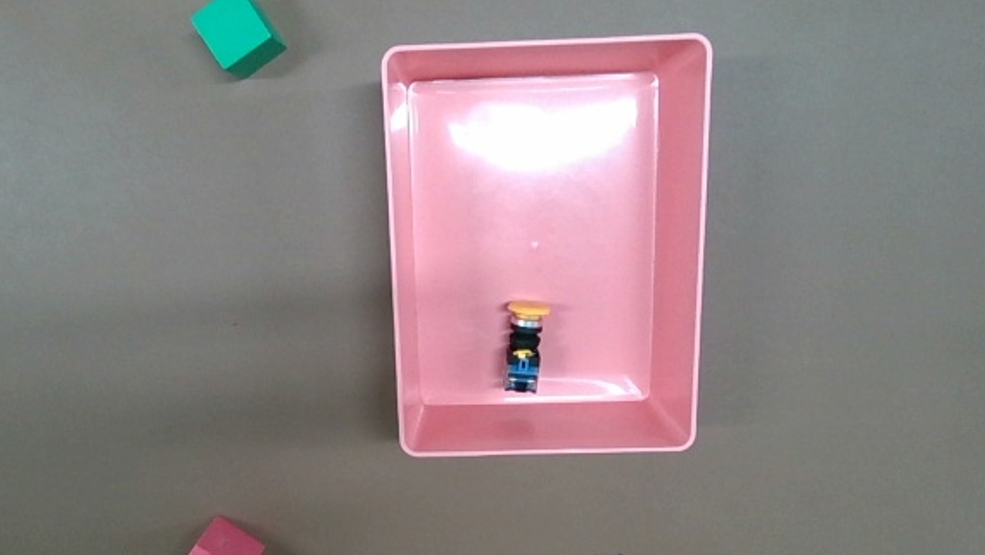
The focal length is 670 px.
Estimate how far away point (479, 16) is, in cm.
57.1
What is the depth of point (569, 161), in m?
0.592
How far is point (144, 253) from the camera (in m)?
0.626
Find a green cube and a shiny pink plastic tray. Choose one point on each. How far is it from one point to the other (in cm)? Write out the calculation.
Green cube: pixel (235, 28), depth: about 53.3 cm
Shiny pink plastic tray: pixel (546, 161), depth: about 59.3 cm
Offset in the image plane: about 27.4 cm
Depth offset = 59.3 - 53.3 = 6.0 cm
Total distance = sqrt(offset in the image plane^2 + depth offset^2) = sqrt(27.4^2 + 6.0^2) = 28.0 cm
